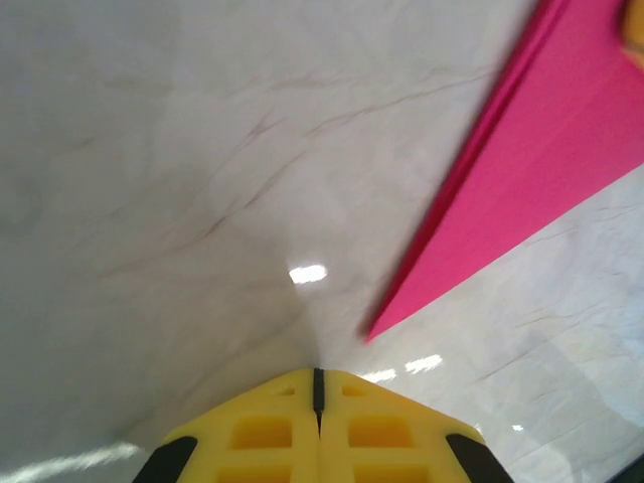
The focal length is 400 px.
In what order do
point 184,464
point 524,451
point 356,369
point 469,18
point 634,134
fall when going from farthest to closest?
1. point 524,451
2. point 634,134
3. point 356,369
4. point 469,18
5. point 184,464

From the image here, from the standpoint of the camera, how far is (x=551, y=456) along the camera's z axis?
208mm

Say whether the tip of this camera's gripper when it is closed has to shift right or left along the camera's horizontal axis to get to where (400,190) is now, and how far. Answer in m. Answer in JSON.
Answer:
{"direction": "right", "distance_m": 0.018}

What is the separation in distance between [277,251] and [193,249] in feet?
0.052

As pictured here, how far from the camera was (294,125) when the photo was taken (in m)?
0.068

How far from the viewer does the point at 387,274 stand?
0.093 m

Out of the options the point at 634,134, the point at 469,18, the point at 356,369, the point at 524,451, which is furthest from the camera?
the point at 524,451

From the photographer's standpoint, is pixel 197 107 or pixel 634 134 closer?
pixel 197 107

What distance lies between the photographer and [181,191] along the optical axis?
63 mm

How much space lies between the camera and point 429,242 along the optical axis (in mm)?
95

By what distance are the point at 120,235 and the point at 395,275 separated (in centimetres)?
6.1

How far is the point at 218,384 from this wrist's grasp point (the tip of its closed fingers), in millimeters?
25

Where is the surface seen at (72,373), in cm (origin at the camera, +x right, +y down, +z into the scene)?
(-4.0, 2.2, 6.4)

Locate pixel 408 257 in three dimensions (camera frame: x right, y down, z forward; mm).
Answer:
(22, 3, 95)

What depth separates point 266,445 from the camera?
0.072 m

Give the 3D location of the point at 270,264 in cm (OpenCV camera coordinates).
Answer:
(-0.9, 0.4, 7.6)

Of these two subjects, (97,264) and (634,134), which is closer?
(97,264)

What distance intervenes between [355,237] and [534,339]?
10.3 centimetres

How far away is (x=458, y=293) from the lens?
0.363 ft

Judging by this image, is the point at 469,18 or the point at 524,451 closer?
the point at 469,18

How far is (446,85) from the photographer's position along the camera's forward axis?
0.267 ft

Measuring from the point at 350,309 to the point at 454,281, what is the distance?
33mm

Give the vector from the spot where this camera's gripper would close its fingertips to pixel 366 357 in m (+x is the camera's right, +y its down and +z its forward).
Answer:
(0.012, -0.006, 0.008)

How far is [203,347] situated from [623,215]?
156 mm

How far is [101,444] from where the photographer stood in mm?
72

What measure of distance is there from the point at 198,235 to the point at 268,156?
0.71 inches

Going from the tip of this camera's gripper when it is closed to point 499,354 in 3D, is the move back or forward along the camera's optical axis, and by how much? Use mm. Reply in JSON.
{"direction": "forward", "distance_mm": 44}
